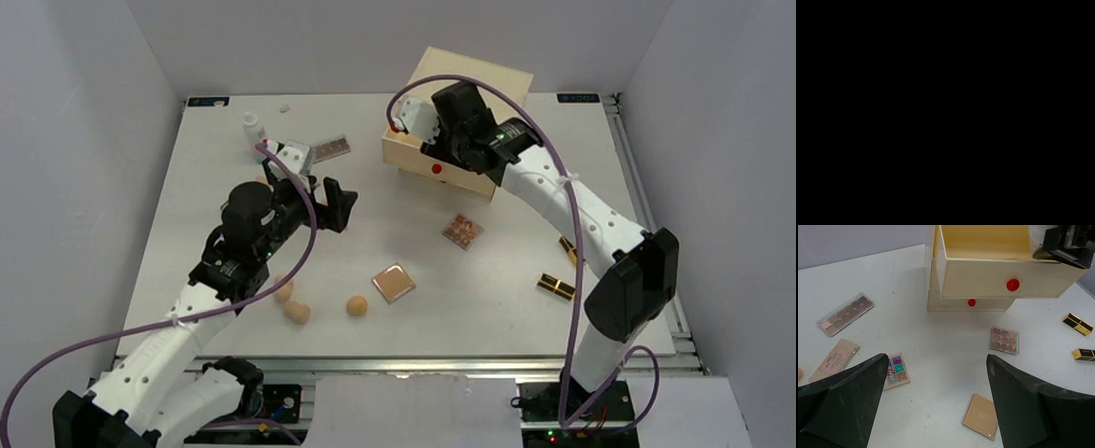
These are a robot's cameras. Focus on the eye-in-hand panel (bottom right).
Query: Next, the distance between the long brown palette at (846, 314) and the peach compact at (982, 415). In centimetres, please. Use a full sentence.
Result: The distance from the long brown palette at (846, 314) to the peach compact at (982, 415) is 38.7 centimetres.
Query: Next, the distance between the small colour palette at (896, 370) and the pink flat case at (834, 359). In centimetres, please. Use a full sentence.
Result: The distance from the small colour palette at (896, 370) to the pink flat case at (834, 359) is 12.9 centimetres.
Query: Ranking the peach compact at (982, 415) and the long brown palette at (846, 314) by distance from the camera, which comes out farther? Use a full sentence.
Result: Of the pair the peach compact at (982, 415) and the long brown palette at (846, 314), the one farther out is the long brown palette.
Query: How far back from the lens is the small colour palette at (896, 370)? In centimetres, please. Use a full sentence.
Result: The small colour palette at (896, 370) has a depth from the camera of 39.1 centimetres.
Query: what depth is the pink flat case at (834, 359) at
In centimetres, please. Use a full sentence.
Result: The distance from the camera to the pink flat case at (834, 359) is 37.8 centimetres.
